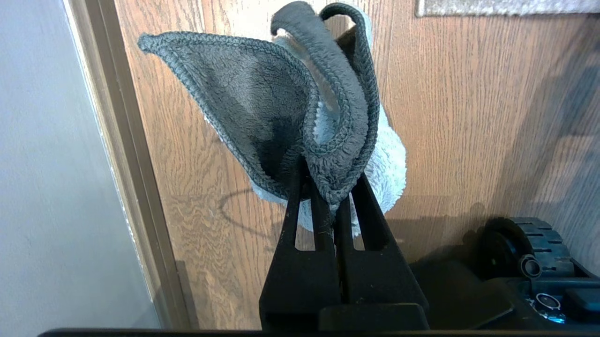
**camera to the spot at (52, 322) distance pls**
331 millimetres

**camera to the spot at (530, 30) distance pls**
409 millimetres

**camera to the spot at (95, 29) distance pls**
366 millimetres

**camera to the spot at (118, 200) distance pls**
434 millimetres

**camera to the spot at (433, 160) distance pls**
492 millimetres

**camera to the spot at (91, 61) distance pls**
367 millimetres

